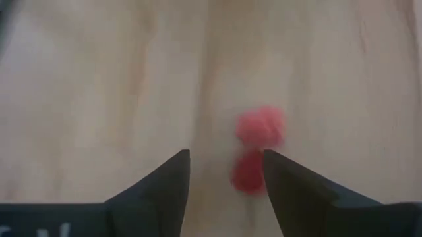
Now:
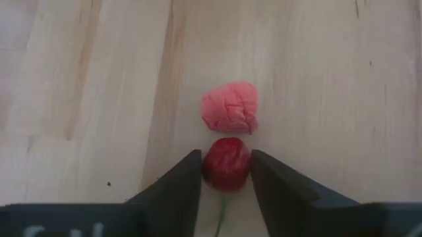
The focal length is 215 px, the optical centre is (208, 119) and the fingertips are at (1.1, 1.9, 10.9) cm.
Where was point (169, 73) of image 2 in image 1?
[206, 99]
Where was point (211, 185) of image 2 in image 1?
[239, 187]
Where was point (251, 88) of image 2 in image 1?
[277, 112]
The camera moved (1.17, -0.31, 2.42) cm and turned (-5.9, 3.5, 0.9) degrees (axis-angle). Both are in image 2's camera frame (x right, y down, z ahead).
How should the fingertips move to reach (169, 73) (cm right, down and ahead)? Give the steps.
In image 1: (206, 99)
Lens distortion: small
Corrected for the turn = (206, 99) rotated by (5.9, -3.5, -0.9) degrees = (192, 76)
Shift in x = 192 - 169 = 23 px
Pixels from centre = 192 - 208 = -16 px
Depth = (focal length * move right - pixels from centre * move ahead) / shift = (215 * 1.17 - (-16) * 2.42) / 23 = (251.55 - (-38.72)) / 23 = 290.27 / 23 = 12.6 cm
Right of the camera = (x - centre x) * depth / focal length = (169 - 208) * 12.6 / 215 = -2.3 cm
Down from the camera = (y - centre y) * depth / focal length = (73 - 119) * 12.6 / 215 = -2.7 cm
From the fingertips = (right, down, depth) - fingertips = (-2.3, -2.7, 12.6) - (1.1, 1.9, 10.9) = (-3.4, -4.6, 1.7) cm
Between the fingers? no
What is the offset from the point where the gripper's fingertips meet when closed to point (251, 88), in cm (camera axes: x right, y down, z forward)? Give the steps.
In image 1: (277, 112)
Lens distortion: small
Corrected for the turn = (277, 112) rotated by (5.9, -3.5, -0.9) degrees = (263, 89)
Shift in x = 263 - 251 = 12 px
Pixels from centre = 263 - 208 = 55 px
Depth = (focal length * move right - pixels from centre * move ahead) / shift = (215 * 1.17 - 55 * 2.42) / 12 = (251.55 - 133.1) / 12 = 118.45 / 12 = 9.9 cm
Right of the camera = (x - centre x) * depth / focal length = (251 - 208) * 9.9 / 215 = 2.0 cm
Down from the camera = (y - centre y) * depth / focal length = (88 - 119) * 9.9 / 215 = -1.4 cm
From the fingertips = (right, down, depth) - fingertips = (2.0, -1.4, 9.9) - (1.1, 1.9, 10.9) = (0.9, -3.3, -1.0) cm
Between the fingers? no
